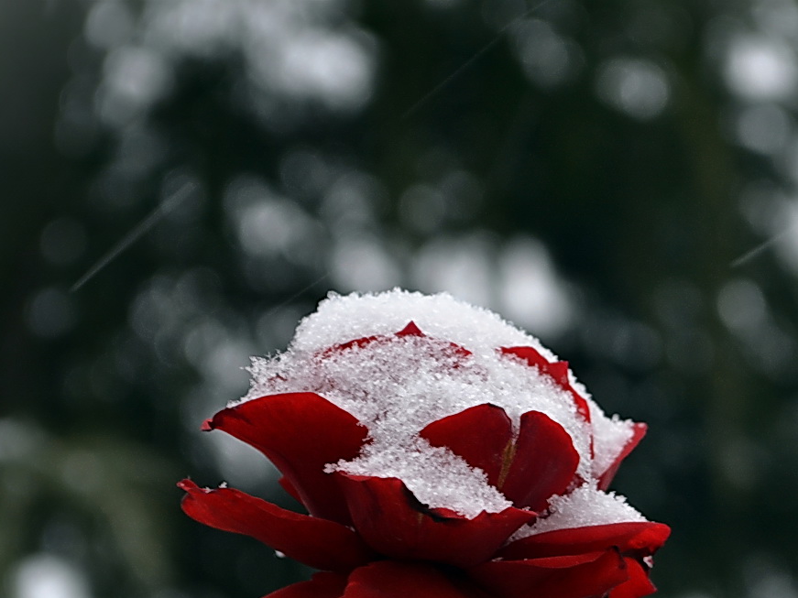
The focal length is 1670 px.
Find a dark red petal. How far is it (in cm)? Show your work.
Pixel: (422, 523)
Edge pixels: (347, 506), (504, 542)
Size in pixels = √((504 − 347)² + (542 − 506)²) = 161 px
Actual size ≈ 2.8 cm
Distance from the camera = focal length × actual size ÷ size in pixels = 1670 × 2.8 ÷ 161 = 29.0 cm
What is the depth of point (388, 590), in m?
0.29
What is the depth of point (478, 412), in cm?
29.9
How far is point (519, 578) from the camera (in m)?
0.30
